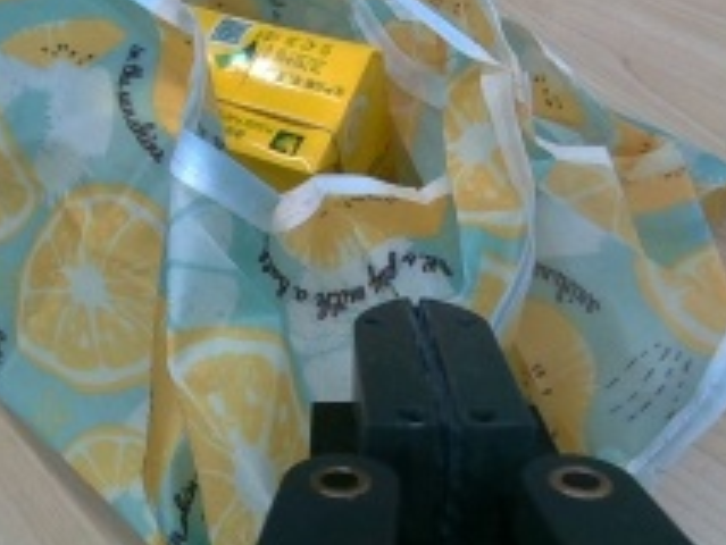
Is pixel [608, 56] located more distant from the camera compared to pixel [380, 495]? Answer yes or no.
Yes.
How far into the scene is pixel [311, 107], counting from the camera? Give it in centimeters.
18.1 centimetres.
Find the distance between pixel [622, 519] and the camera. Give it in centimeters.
6.5 centimetres.
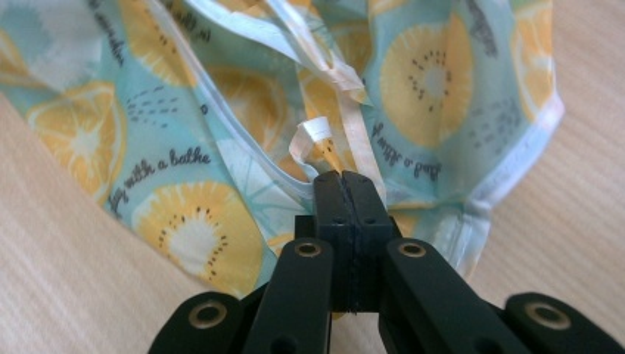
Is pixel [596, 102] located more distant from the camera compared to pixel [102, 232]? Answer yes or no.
Yes.
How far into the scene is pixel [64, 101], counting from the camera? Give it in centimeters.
11.2 centimetres.
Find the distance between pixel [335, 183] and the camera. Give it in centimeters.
9.6 centimetres.
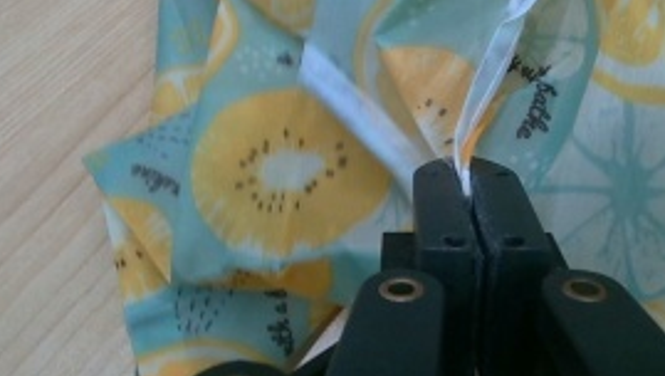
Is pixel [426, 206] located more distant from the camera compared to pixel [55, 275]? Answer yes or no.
No.
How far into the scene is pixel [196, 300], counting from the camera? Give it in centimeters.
13.6 centimetres.
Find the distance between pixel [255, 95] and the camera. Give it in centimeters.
13.8 centimetres.
